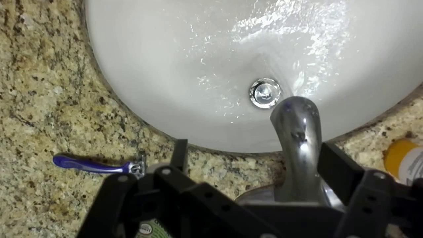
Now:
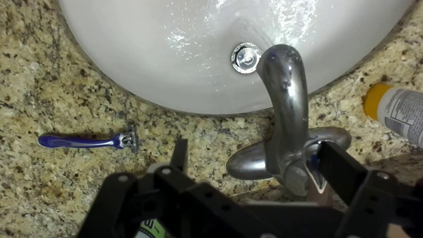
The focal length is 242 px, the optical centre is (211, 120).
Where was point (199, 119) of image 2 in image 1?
[209, 156]
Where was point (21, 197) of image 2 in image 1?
[30, 210]
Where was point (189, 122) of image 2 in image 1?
[199, 158]
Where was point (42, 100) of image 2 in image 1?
[61, 122]
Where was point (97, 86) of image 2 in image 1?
[113, 114]
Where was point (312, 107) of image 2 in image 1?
hidden
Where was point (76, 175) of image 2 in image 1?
[84, 196]
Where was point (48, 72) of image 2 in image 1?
[70, 97]
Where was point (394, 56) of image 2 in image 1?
[420, 113]
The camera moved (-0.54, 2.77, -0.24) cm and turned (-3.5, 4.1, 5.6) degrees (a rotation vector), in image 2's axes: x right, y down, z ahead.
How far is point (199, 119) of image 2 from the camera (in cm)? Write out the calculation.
Match in image 1: (209, 156)
Lens distortion: small
Without the rotation = (209, 156) rotated by (3.5, -4.1, -5.6) degrees = (195, 142)
Disparity in y = 142 - 119 = 23 px
Pixels from centre = 142 - 120 = 22 px
Depth = (focal length * move down - pixels from centre * move ahead) / disparity = (242 * 2.77 - 22 * (-0.24)) / 23 = (670.34 - (-5.28)) / 23 = 675.62 / 23 = 29.4 cm
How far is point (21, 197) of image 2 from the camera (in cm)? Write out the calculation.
Match in image 1: (30, 210)
Lens distortion: small
Without the rotation = (30, 210) rotated by (3.5, -4.1, -5.6) degrees = (16, 217)
Disparity in y = 217 - 197 = 20 px
Pixels from centre = 217 - 120 = 97 px
Depth = (focal length * move down - pixels from centre * move ahead) / disparity = (242 * 2.77 - 97 * (-0.24)) / 20 = (670.34 - (-23.28)) / 20 = 693.62 / 20 = 34.7 cm
